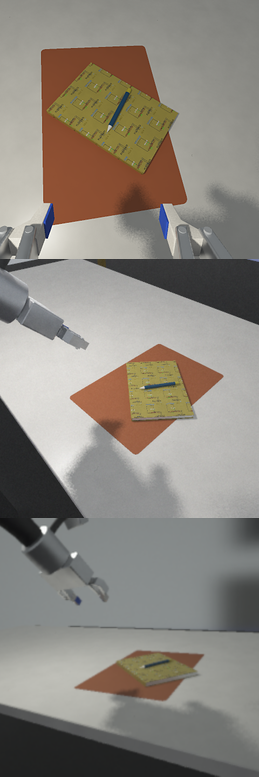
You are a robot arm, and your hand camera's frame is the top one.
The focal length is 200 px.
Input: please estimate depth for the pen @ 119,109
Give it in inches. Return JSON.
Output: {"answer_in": 16.1}
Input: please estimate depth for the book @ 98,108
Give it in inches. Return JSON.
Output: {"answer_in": 16.2}
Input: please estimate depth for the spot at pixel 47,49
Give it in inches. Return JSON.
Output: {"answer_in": 18.4}
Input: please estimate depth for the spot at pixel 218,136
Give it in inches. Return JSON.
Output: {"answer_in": 17.6}
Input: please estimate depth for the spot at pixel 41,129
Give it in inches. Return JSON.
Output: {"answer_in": 15.2}
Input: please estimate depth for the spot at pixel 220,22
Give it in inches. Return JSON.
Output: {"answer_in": 23.8}
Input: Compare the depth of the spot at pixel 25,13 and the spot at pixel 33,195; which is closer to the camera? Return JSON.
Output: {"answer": "spot at pixel 33,195"}
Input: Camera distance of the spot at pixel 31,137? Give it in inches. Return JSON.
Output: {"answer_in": 14.8}
